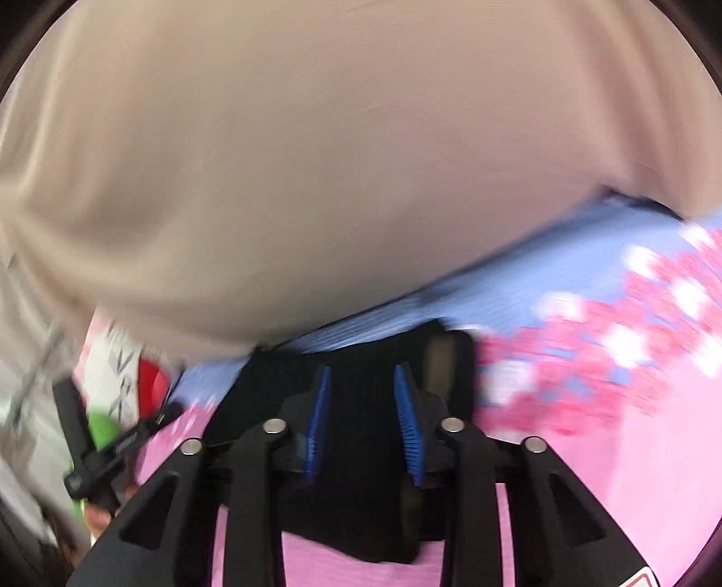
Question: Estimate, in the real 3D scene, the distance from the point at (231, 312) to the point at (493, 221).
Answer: 9.5 inches

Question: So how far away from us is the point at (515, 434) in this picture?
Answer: 6.3 inches

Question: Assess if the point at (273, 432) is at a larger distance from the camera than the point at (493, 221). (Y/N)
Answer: N

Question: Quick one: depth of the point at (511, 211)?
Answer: 6.4 inches

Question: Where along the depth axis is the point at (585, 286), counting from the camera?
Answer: 7.3 inches

